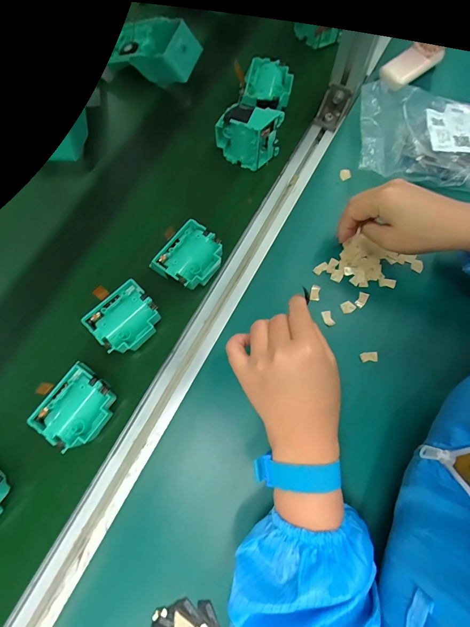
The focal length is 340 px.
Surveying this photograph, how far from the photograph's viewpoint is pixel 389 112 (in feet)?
1.391

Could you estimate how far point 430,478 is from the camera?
267 millimetres

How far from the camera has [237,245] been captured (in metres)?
0.445

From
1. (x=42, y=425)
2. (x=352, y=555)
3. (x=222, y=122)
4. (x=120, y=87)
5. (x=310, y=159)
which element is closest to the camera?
(x=352, y=555)

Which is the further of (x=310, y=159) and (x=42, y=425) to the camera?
(x=310, y=159)

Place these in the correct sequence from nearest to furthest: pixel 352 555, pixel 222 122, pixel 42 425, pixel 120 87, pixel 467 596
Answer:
1. pixel 467 596
2. pixel 352 555
3. pixel 42 425
4. pixel 222 122
5. pixel 120 87

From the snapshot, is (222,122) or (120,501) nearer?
(120,501)

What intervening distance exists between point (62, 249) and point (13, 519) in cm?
34.0

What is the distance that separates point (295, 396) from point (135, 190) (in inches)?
14.93

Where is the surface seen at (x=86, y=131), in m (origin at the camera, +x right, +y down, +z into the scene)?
(-0.219, -0.269, 0.496)

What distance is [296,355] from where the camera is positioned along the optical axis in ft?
0.889

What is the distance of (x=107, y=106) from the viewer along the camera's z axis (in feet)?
1.699

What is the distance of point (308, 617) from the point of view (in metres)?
0.229

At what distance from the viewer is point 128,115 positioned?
1.673 ft

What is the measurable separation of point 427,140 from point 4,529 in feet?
2.229

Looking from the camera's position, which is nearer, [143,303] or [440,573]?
[440,573]

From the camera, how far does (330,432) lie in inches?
10.83

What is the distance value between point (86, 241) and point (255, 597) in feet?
1.471

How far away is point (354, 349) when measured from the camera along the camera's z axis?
1.324ft

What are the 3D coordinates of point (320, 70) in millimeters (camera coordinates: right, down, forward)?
(123, -349, 483)

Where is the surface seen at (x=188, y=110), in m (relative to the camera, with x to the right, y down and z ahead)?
(-0.069, -0.298, 0.494)

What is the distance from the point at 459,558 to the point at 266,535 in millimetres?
135

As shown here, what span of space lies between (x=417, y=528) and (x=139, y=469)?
0.874 feet
